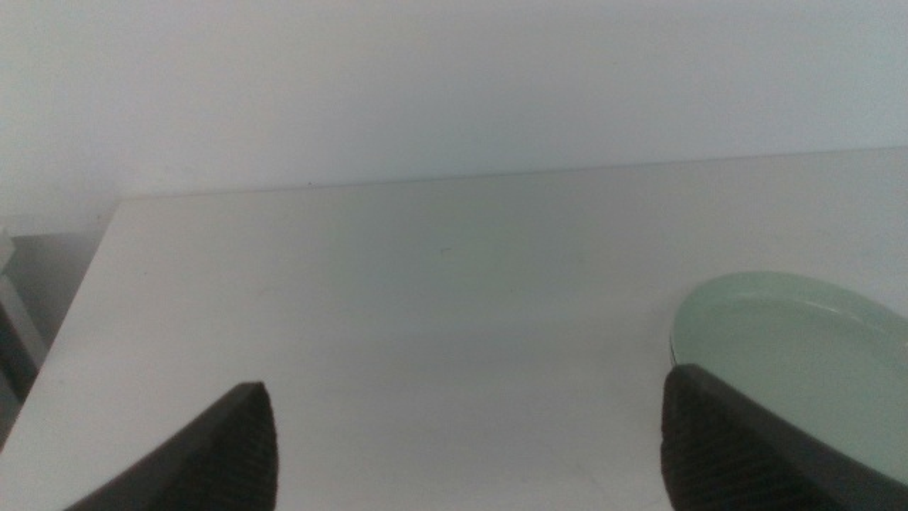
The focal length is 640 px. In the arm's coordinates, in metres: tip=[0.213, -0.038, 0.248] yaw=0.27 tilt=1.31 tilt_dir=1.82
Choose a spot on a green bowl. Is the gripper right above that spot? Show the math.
Green bowl: pixel (795, 354)
Going straight down, the gripper lands: below the picture
Gap right in the picture ≈ 0.255 m
Gap up in the picture ≈ 0.252 m
Picture right, in the arm's axes = (cos(yaw), sin(yaw)) = (cos(0.27), sin(0.27)) = (0.964, 0.267)
Picture up, in the arm's axes = (-sin(yaw), cos(yaw)) = (-0.267, 0.964)
Move = gap right × picture right + gap up × picture up = 0.255 × (0.964, 0.267) + 0.252 × (-0.267, 0.964) = (0.179, 0.311) m
Target = tip + move = (0.213, -0.038) + (0.179, 0.311) = (0.392, 0.273) m
Distance to move = √(0.179² + 0.311²) = 0.359 m
Lined up (within 0.02 m)? 0.359 ≥ 0.02, so no
